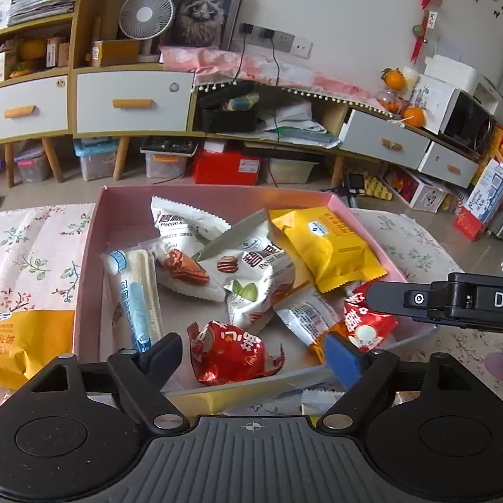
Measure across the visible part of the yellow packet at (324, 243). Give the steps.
Real span: about 5.3 cm
Edges: (303, 259), (349, 227)
Span in the image = sqrt((349 - 303)^2 + (259 - 227)^2) = 56 px
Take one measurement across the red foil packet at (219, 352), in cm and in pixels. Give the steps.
Real span: about 4.4 cm
Edges: (190, 356), (265, 346)
Span in the image = sqrt((265 - 190)^2 + (356 - 346)^2) = 76 px
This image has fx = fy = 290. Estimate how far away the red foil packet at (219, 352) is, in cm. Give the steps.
Depth = focal length * real span / span in the image = 290 * 4.4 / 76 = 16.8 cm
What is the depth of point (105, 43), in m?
0.550
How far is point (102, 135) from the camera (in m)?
0.755
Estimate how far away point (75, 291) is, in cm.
20.4
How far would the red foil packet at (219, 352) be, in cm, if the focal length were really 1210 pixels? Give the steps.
Depth = focal length * real span / span in the image = 1210 * 4.4 / 76 = 70.1 cm
